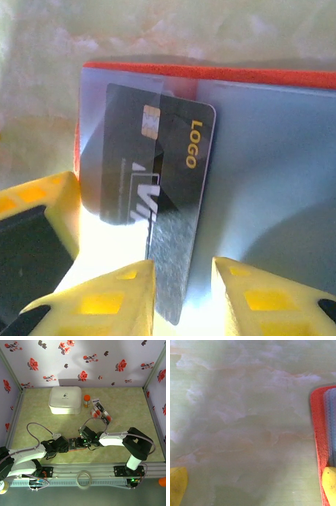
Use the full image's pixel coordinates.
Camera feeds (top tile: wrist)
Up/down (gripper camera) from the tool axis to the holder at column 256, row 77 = Up.
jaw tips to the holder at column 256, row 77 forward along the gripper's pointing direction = 0.022 m.
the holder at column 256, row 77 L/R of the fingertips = Right.
